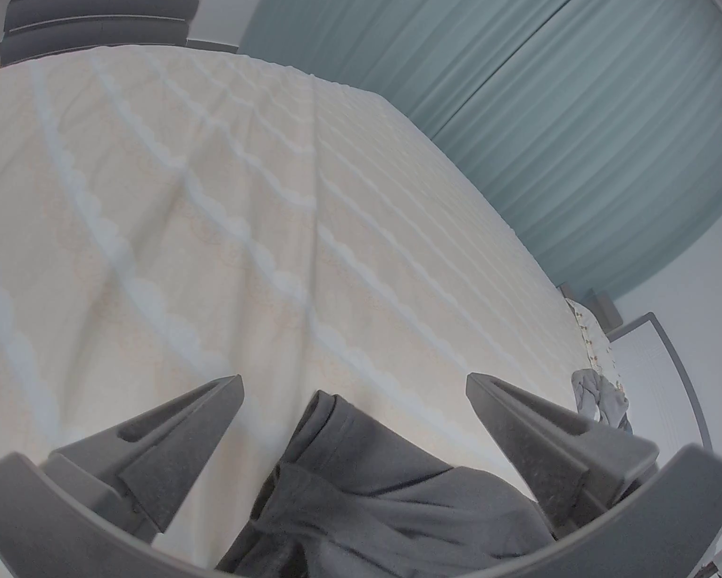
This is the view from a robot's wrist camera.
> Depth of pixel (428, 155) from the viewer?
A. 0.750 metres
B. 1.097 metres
A. 0.750 metres
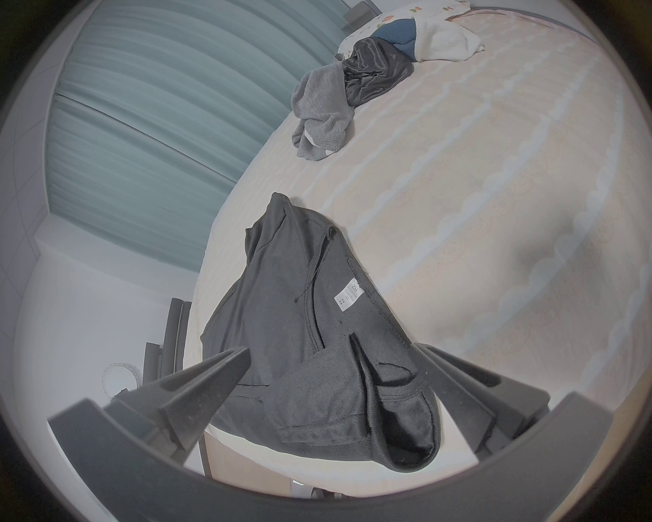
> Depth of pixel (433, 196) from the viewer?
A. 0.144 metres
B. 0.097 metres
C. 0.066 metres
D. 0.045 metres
A. 0.144 metres
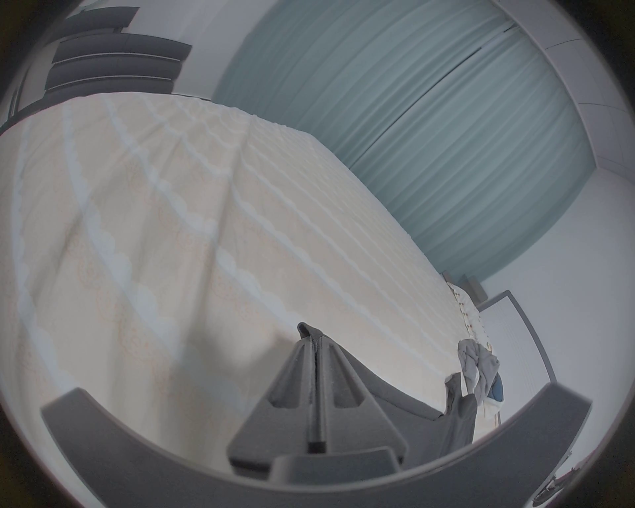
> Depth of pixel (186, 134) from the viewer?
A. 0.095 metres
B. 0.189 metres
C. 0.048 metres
B. 0.189 metres
